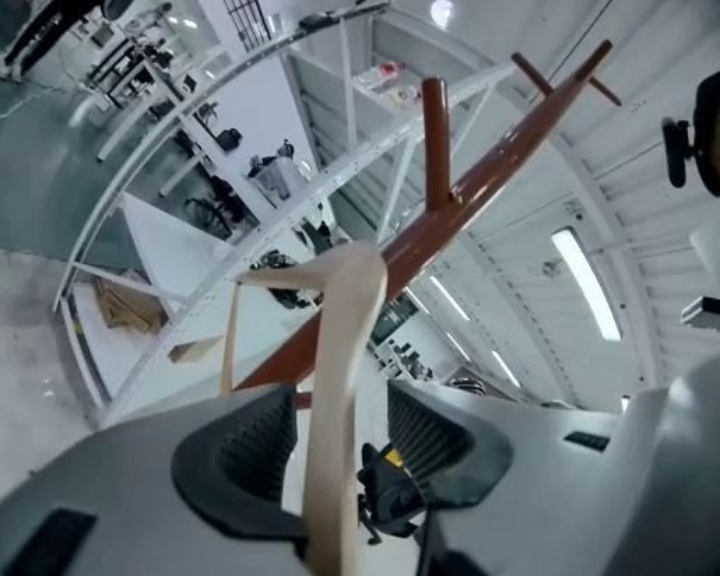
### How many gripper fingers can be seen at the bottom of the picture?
There are two gripper fingers.

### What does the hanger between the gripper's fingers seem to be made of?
Light-coloured wood

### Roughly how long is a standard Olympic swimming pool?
50 metres

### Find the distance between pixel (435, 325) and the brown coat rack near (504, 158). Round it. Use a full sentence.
The estimated distance from the brown coat rack near (504, 158) to pixel (435, 325) is 5.4 m.

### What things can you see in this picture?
I can see a wooden hanger, a brown coat rack, white metal shelving, bottles, cardboard, ceiling lights and a gripper.

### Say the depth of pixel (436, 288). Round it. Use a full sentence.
The camera sees pixel (436, 288) at a depth of 5.2 m.

